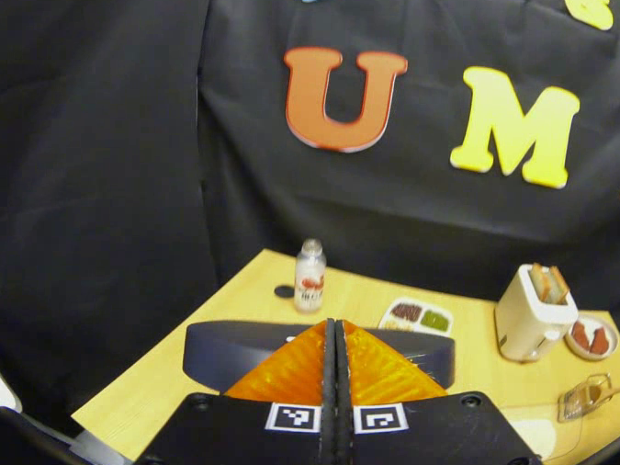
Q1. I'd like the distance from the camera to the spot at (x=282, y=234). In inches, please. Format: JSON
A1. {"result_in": 34}

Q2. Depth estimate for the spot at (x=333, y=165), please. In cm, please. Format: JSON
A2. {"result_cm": 73}

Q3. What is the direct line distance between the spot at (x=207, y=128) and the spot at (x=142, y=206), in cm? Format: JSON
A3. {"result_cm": 31}

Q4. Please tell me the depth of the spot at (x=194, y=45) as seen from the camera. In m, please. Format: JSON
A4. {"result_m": 0.59}

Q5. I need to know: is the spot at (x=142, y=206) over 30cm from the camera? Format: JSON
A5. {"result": true}

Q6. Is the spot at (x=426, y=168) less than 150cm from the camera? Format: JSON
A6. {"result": true}

